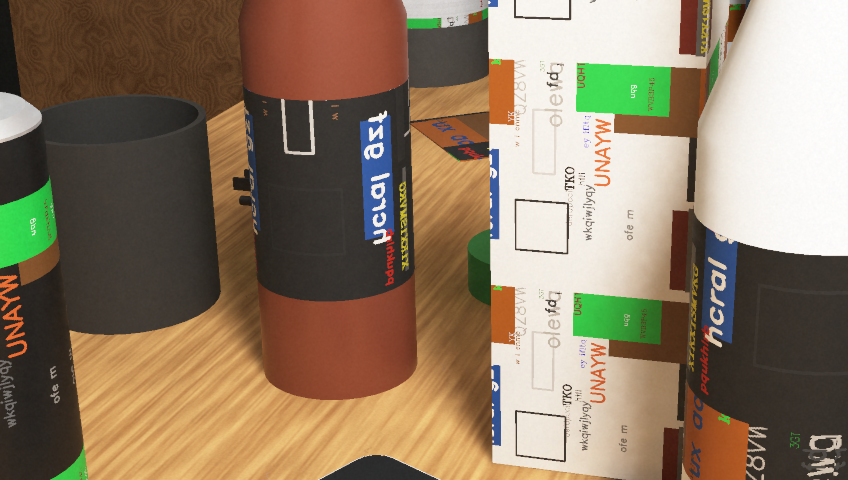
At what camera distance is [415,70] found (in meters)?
0.935

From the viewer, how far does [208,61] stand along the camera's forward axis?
1856 mm

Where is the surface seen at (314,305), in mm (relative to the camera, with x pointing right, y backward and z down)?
(-40, -511, 24)

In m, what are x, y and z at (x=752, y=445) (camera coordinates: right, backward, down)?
(0.085, -0.364, 0.053)

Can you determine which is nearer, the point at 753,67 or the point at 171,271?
the point at 753,67

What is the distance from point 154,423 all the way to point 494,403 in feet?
0.422

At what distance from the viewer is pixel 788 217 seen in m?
0.339

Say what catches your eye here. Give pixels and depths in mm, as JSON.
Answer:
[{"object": "card", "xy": [459, 134], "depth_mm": 834}]

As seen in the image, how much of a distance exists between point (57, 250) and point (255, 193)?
3.89 inches

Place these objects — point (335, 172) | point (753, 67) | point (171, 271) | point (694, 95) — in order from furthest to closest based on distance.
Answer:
point (171, 271), point (335, 172), point (694, 95), point (753, 67)

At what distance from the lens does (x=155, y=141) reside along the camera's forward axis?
0.561 meters

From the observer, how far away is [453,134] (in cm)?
83.4

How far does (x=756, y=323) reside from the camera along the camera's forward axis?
352 mm

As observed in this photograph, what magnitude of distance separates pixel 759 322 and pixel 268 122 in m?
0.206

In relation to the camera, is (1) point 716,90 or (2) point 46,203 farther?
(2) point 46,203

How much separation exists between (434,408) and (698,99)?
6.48 inches

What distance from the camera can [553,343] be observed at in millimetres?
454

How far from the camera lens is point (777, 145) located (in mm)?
336
